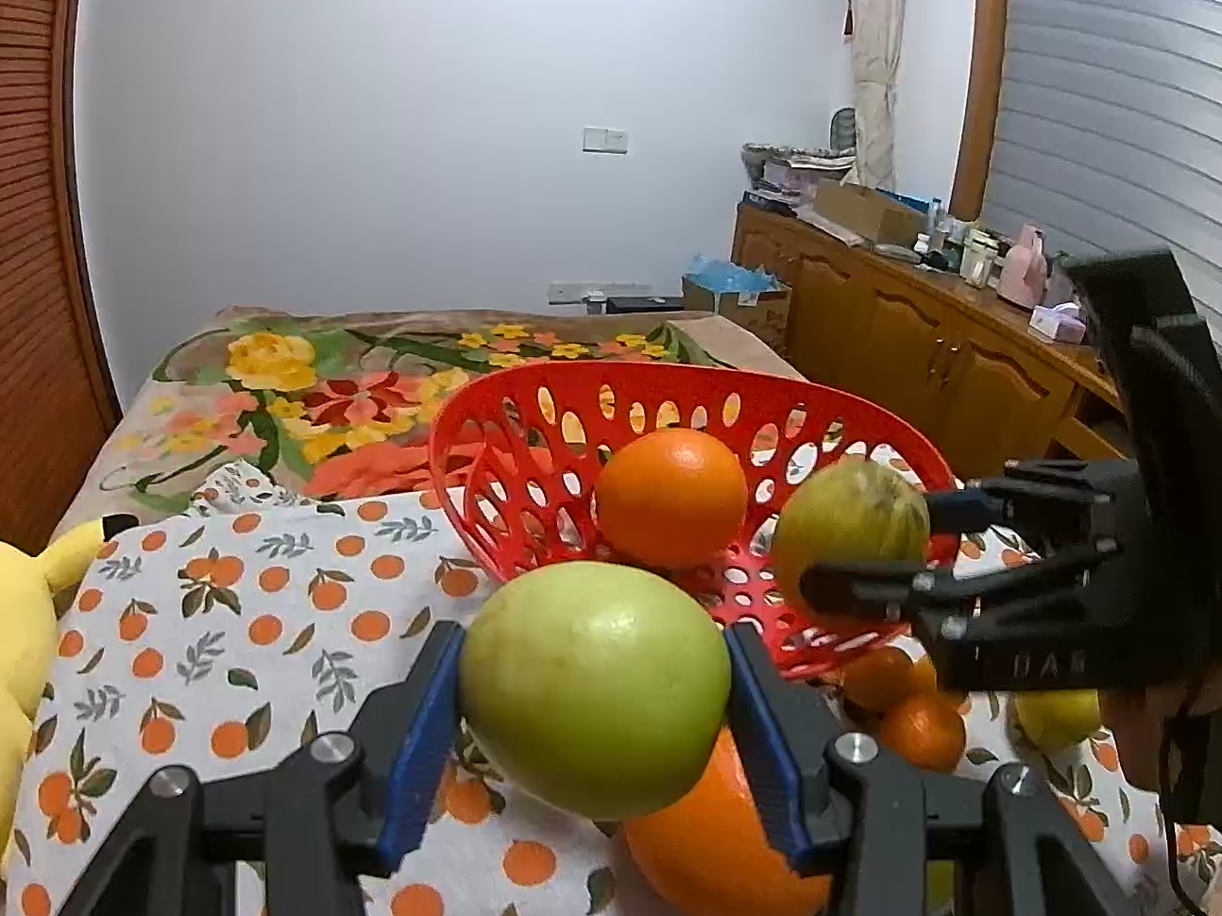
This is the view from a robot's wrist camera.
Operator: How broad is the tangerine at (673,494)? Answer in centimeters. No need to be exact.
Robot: Roughly 8 cm.
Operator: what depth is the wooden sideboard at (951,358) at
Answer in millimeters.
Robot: The camera is 1308 mm from the wooden sideboard at (951,358).
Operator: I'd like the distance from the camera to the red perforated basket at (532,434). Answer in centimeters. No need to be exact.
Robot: It's roughly 34 cm from the lens.
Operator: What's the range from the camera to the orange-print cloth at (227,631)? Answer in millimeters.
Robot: I'd estimate 263 mm.
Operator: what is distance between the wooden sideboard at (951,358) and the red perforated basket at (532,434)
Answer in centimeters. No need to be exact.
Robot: Roughly 141 cm in a straight line.
